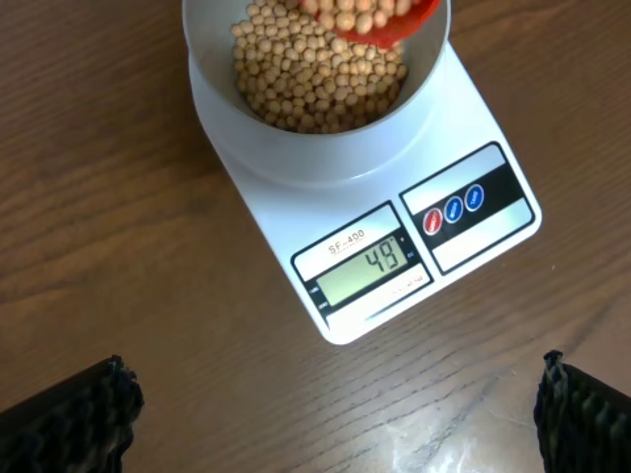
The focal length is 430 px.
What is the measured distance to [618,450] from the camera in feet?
0.23

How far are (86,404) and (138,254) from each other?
0.20 meters

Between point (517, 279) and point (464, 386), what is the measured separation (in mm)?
76

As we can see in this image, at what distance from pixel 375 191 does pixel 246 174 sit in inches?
2.93

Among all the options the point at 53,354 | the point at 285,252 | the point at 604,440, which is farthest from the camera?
the point at 53,354

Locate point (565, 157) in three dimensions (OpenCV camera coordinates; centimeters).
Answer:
(16.3, -5.2, 26.8)

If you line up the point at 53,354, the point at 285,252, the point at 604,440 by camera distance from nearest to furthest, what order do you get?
the point at 604,440
the point at 285,252
the point at 53,354

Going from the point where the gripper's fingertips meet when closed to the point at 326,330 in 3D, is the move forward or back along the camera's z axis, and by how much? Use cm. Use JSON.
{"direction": "forward", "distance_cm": 15.5}

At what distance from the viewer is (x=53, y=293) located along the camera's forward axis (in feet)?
0.89

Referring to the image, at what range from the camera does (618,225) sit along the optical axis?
26.5 cm

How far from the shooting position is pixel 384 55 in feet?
0.74

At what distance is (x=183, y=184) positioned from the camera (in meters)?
0.27

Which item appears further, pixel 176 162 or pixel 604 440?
pixel 176 162

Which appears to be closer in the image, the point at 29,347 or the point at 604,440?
the point at 604,440

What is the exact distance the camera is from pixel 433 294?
26.6 centimetres

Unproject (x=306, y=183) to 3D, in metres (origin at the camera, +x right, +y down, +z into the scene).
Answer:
(-0.004, -0.029, 0.233)

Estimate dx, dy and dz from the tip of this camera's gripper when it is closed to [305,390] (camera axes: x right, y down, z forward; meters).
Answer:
(-0.010, 0.062, 0.170)

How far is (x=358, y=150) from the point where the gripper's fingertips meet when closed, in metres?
0.15

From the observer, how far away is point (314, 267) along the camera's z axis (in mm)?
248

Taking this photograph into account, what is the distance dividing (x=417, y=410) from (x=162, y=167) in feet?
0.72

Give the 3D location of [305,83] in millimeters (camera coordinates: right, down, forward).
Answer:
(-5, -78, 218)

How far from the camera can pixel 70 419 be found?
0.260ft

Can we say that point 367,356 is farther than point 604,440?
Yes

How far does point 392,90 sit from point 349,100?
0.03m

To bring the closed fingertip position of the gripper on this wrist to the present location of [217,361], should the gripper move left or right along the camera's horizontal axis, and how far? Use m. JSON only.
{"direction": "left", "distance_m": 0.065}

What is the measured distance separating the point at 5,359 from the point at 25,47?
196 mm

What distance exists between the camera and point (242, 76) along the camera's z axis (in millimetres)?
228
